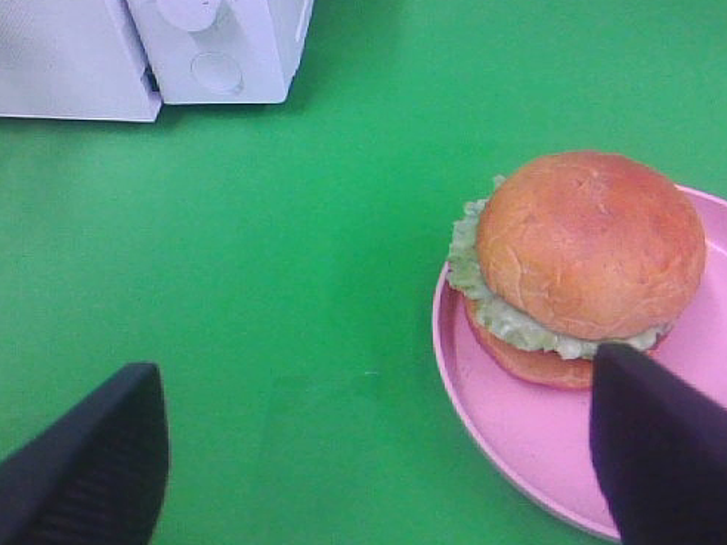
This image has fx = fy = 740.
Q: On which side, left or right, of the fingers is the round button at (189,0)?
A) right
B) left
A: B
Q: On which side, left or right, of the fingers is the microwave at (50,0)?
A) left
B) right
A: A
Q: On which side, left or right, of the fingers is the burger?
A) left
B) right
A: B
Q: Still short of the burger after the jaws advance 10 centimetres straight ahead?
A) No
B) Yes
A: B
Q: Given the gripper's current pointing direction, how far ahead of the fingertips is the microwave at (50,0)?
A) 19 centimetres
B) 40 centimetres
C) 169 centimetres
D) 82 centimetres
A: B
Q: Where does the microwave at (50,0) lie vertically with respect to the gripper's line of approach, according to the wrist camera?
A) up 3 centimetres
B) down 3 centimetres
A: A
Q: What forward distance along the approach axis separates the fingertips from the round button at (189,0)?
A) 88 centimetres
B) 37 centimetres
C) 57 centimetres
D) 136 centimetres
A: B
